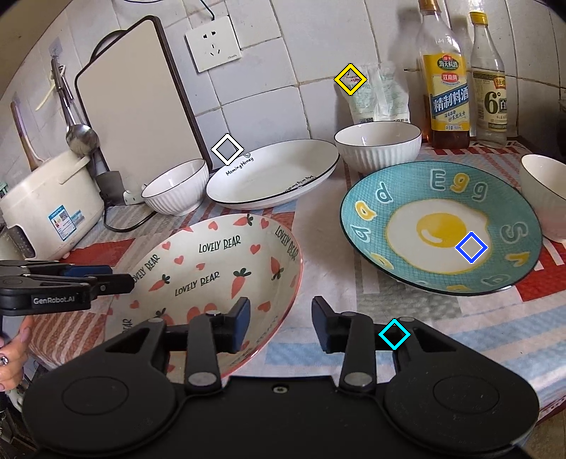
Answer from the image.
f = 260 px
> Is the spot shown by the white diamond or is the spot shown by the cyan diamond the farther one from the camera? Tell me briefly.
The spot shown by the white diamond is further away.
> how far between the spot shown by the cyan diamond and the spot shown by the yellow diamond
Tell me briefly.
Looks like 42.6 cm.
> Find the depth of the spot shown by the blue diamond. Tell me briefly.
18.8 cm, roughly.
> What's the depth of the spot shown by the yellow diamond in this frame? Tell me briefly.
I'd estimate 36.7 cm.
